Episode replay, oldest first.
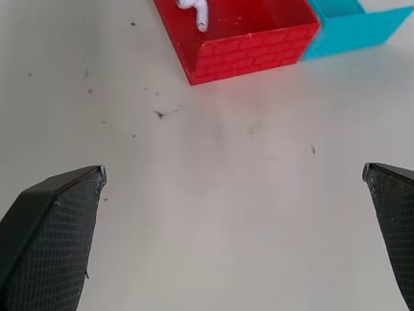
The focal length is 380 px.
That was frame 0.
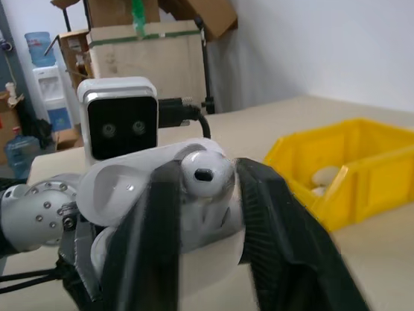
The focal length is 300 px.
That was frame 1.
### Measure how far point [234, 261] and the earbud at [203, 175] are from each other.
About 3.8 cm.

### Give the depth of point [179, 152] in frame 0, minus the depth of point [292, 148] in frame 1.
-16.8 cm.

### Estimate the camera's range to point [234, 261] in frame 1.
About 11.1 cm.

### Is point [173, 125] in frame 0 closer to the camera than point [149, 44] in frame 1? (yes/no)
Yes.

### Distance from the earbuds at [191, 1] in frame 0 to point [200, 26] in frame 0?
About 1.8 cm.

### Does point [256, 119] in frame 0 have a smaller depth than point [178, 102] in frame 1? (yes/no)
No.

